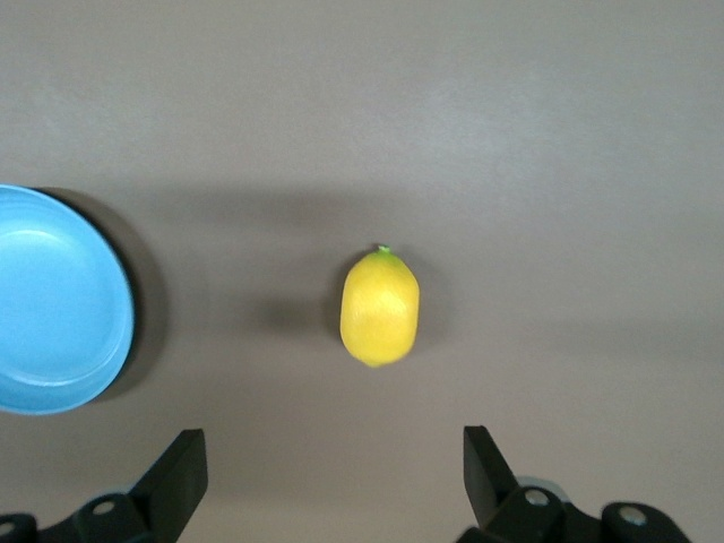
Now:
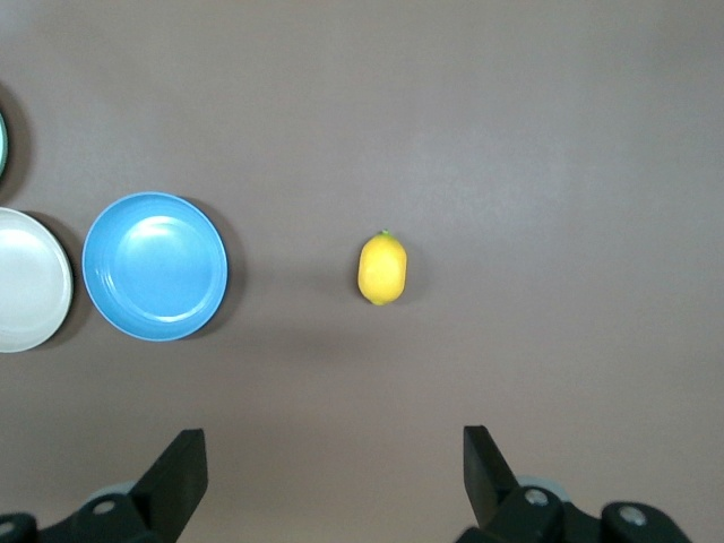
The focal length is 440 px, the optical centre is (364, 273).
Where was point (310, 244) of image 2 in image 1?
[265, 264]
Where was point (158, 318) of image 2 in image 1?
[41, 379]
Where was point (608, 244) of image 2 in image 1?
out of view
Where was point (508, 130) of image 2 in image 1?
[593, 72]
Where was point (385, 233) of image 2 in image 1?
[383, 251]
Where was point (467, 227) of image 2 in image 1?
[517, 236]
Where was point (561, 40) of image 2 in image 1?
out of view
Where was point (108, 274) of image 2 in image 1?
out of view
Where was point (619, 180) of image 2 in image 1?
out of view
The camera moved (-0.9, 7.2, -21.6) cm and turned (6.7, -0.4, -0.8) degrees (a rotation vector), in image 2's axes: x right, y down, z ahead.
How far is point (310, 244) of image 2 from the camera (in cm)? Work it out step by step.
Same point in image 1: (265, 264)
Lens distortion: small
With the camera's turn undone = (265, 264) rotated by (-6.7, 0.4, 0.8) degrees = (268, 314)
Disparity in y = 314 − 244 = 70 px
Pixels from centre = 314 − 273 = 41 px
Depth = (focal length × move down − pixels from centre × move ahead) / disparity = (440 × 7.2 − 41 × (-21.6)) / 70 = (3168 − (-885.6)) / 70 = 4053.6 / 70 = 57.9 cm
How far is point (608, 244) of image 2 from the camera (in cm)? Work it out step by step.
Same point in image 1: out of view, so can't triangulate
Depth by eye ≈ 55.6 cm
